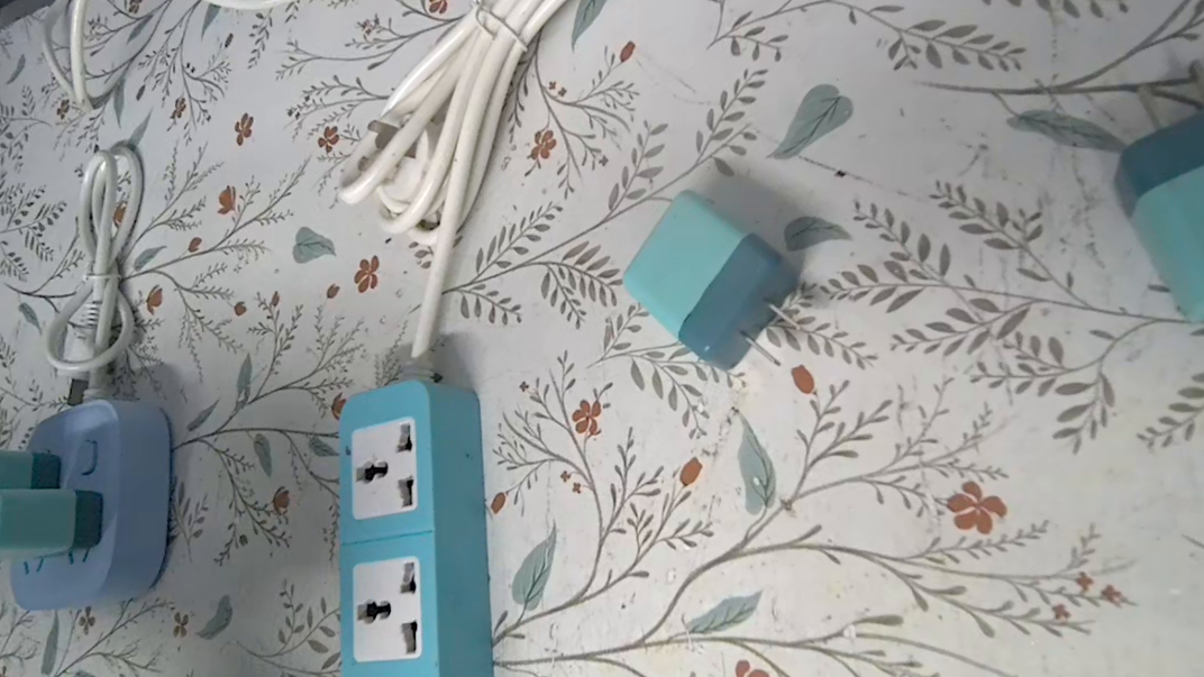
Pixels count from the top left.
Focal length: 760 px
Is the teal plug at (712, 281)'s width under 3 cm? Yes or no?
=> no
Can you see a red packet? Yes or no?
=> no
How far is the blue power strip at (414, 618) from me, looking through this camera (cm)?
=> 27.8
